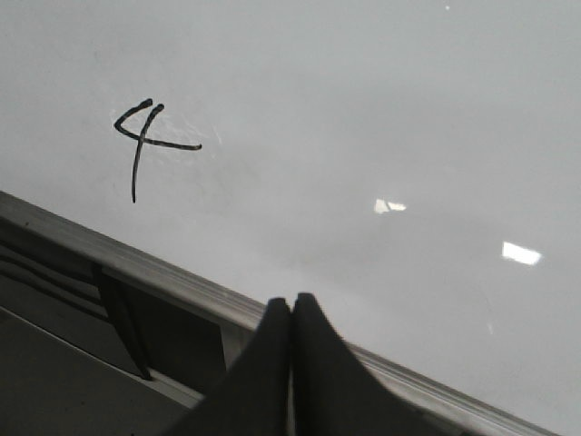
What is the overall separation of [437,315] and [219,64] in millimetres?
204

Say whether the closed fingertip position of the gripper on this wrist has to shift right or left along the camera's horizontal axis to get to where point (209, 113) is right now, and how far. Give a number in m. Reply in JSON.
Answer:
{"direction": "left", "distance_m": 0.056}

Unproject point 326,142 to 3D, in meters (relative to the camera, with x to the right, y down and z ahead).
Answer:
(0.019, -0.040, 0.268)

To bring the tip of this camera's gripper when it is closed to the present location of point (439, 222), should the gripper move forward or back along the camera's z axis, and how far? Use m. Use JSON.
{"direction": "forward", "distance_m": 0.135}

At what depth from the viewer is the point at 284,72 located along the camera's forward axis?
272 mm

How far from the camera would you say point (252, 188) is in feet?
0.94

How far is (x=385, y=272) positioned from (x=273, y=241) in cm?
7.2

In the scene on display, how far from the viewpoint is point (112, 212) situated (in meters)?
0.32

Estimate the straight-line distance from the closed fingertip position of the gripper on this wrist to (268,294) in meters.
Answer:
0.17

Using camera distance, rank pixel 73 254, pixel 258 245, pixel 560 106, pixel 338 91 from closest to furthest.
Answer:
1. pixel 560 106
2. pixel 338 91
3. pixel 258 245
4. pixel 73 254

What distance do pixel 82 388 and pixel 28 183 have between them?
2.931 ft

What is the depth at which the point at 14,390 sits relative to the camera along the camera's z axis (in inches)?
41.13

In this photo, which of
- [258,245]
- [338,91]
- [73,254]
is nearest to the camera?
[338,91]

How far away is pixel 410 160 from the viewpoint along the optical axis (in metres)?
0.25

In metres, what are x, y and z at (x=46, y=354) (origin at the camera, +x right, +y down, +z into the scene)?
(-0.614, 0.362, 1.112)

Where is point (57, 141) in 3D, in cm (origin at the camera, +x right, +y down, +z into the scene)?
(-17.3, -4.9, 32.7)

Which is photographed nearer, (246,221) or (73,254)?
(246,221)

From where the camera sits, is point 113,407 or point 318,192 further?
point 113,407

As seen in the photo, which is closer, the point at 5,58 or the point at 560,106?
the point at 560,106

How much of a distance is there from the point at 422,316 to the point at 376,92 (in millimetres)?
133

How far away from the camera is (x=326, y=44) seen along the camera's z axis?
263 mm

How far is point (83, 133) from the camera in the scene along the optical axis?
12.60 inches

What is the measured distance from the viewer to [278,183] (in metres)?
0.28

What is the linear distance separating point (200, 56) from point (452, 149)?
0.550 feet

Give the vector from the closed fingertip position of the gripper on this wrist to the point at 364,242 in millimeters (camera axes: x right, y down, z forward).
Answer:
(42, -11, 149)

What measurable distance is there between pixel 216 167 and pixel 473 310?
0.18m

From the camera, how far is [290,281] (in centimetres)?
28.3
